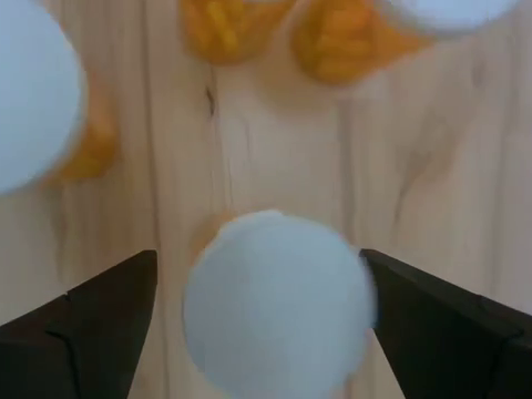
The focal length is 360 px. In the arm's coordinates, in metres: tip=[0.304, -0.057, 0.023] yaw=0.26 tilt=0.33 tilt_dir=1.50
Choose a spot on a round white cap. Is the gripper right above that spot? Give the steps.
Round white cap: pixel (426, 18)
Where the gripper would land: (258, 262)
Error right in the picture ≈ 0.034 m
Error up in the picture ≈ 0.063 m
Picture right, in the arm's axes = (cos(yaw), sin(yaw)) = (cos(0.26), sin(0.26)) = (0.966, 0.257)
Picture up, in the arm's axes = (-sin(yaw), cos(yaw)) = (-0.257, 0.966)
Move = error right · picture right + error up · picture up = 0.034 · (0.966, 0.257) + 0.063 · (-0.257, 0.966) = (0.017, 0.070) m
Target = tip + move = (0.304, -0.057) + (0.017, 0.070) = (0.321, 0.013) m
Distance to move = √(0.017² + 0.070²) = 0.072 m
Lined up (within 0.02 m)? 0.072 ≥ 0.02, so no
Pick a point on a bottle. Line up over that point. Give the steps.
Bottle: pixel (335, 45)
Where the gripper would land: (258, 262)
Error right in the picture ≈ 0.033 m
Error up in the picture ≈ 0.075 m
Picture right, in the arm's axes = (cos(yaw), sin(yaw)) = (cos(0.26), sin(0.26)) = (0.966, 0.257)
Picture up, in the arm's axes = (-sin(yaw), cos(yaw)) = (-0.257, 0.966)
Move = error right · picture right + error up · picture up = 0.033 · (0.966, 0.257) + 0.075 · (-0.257, 0.966) = (0.013, 0.081) m
Target = tip + move = (0.304, -0.057) + (0.013, 0.081) = (0.317, 0.024) m
Distance to move = √(0.013² + 0.081²) = 0.082 m
Already lined up (within 0.02 m)? 0.082 ≥ 0.02, so no
